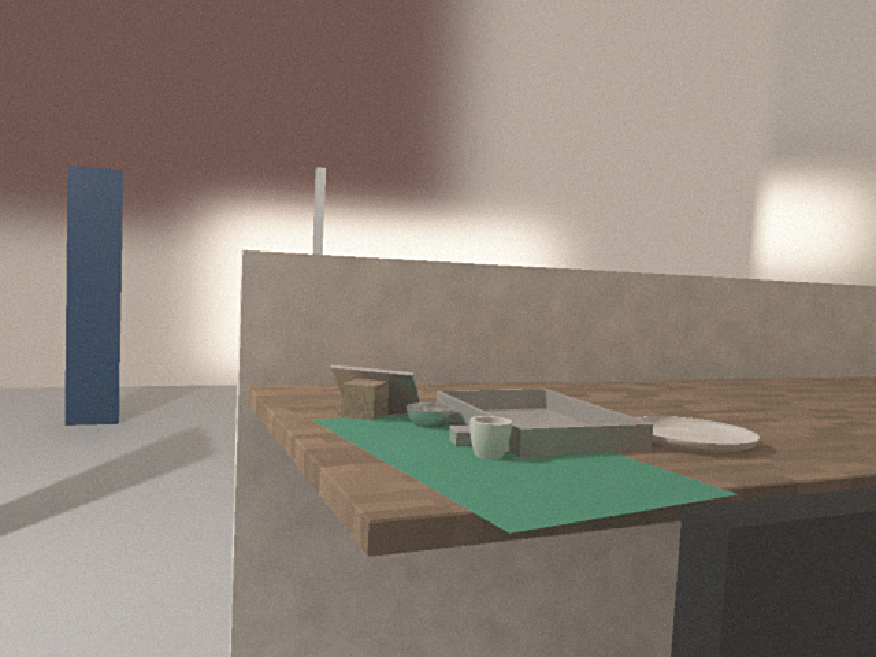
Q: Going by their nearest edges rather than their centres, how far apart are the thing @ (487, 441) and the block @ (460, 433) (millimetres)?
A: 20
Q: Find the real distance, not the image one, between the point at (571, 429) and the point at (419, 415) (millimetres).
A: 197
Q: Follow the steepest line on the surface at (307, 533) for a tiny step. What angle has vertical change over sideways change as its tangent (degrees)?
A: 90
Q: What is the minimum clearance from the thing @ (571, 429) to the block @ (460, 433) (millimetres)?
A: 16
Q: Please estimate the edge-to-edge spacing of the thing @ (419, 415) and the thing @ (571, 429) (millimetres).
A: 8
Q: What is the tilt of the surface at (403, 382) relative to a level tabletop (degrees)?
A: 48
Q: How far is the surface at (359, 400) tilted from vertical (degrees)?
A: 0
